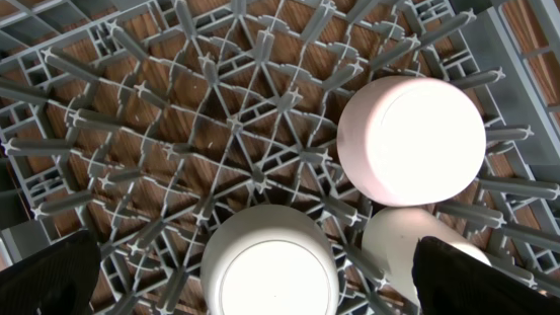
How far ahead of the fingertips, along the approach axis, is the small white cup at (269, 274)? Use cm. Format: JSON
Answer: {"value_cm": 10}
